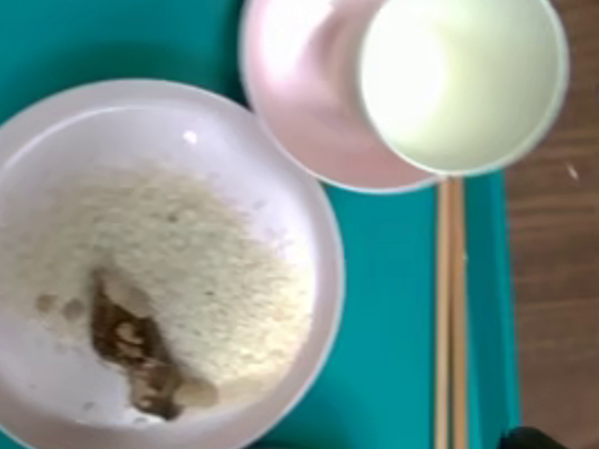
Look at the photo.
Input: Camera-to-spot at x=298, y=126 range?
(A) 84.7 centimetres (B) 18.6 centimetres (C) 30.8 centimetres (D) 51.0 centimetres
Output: C
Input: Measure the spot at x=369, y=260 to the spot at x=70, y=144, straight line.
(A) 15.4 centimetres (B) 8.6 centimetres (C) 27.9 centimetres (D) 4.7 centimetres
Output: A
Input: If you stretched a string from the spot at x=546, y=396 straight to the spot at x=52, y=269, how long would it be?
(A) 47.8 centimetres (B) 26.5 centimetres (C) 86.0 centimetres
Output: B
